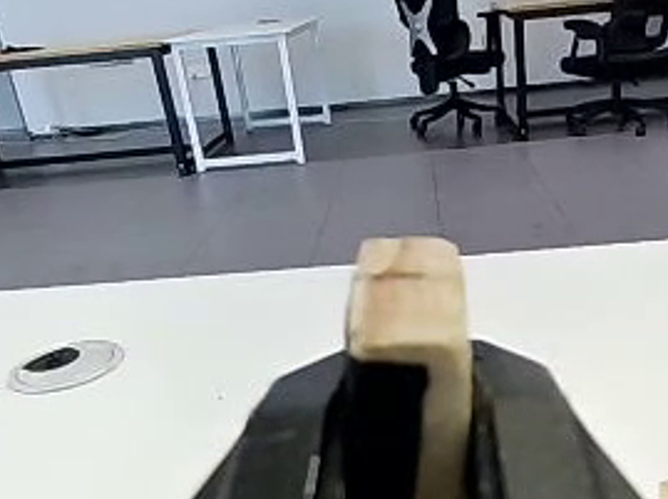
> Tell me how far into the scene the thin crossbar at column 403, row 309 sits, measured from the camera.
76 mm
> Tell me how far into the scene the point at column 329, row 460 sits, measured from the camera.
69 mm
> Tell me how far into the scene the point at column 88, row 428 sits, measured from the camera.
342 mm
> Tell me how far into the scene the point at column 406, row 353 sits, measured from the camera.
70 mm
